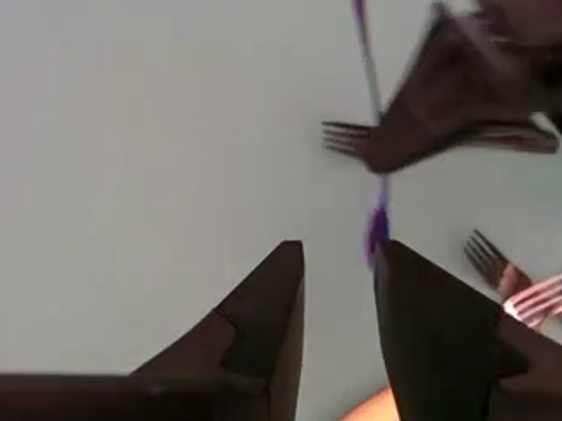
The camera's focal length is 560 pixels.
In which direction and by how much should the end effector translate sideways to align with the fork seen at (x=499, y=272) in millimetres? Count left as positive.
-143
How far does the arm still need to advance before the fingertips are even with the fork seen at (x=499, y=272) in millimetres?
253
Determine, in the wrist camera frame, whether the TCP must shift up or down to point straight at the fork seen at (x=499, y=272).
down
